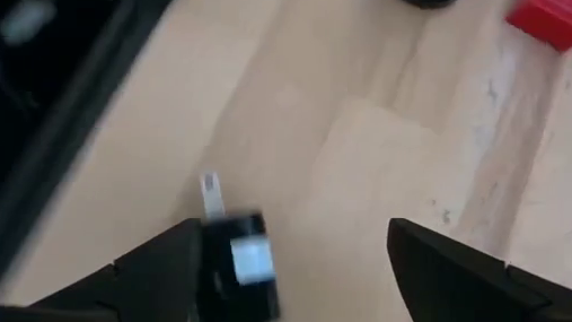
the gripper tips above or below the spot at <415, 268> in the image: above
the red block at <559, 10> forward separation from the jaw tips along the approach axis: 8.8 centimetres
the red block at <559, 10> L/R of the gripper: right
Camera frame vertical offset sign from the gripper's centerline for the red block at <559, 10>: up
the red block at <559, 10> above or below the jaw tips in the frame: above
